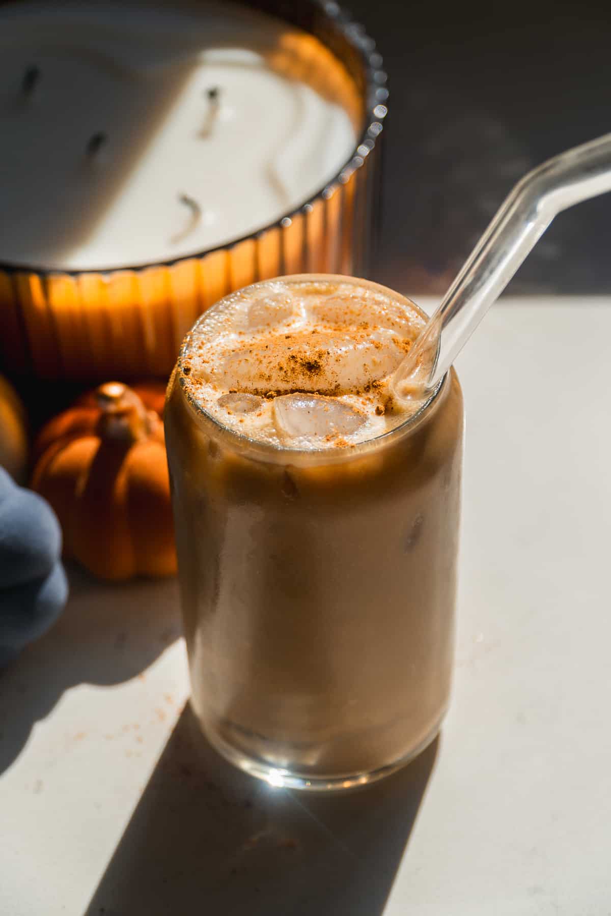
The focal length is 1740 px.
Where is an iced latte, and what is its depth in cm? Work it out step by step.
Location: (315, 528)
Endpoints: (301, 279), (330, 785)
Apparent span = √((330 − 301)² + (785 − 279)²) = 507 px
Physical span ≈ 12.5 cm
Depth = focal length × physical span ÷ apparent span = 1740 × 12.5 ÷ 507 = 42.9 cm
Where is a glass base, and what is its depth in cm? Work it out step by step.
Location: (311, 778)
Endpoints: (211, 744), (419, 753)
Apparent span = √((419 − 211)² + (753 − 744)²) = 208 px
Physical span ≈ 5.8 cm
Depth = focal length × physical span ÷ apparent span = 1740 × 5.8 ÷ 208 = 48.5 cm
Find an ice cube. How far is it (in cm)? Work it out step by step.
Location: (311, 363)
Endpoints: (213, 372), (403, 353)
Apparent span = √((403 − 213)² + (372 − 353)²) = 191 px
Physical span ≈ 4.6 cm
Depth = focal length × physical span ÷ apparent span = 1740 × 4.6 ÷ 191 = 41.9 cm
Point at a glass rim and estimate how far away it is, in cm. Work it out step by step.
Location: (292, 450)
Endpoints: (174, 381), (446, 381)
Apparent span = 446 − 174 = 272 px
Physical span ≈ 6.3 cm
Depth = focal length × physical span ÷ apparent span = 1740 × 6.3 ÷ 272 = 40.3 cm
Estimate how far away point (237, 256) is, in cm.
53.8
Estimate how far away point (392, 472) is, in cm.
40.7
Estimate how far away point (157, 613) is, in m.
0.531
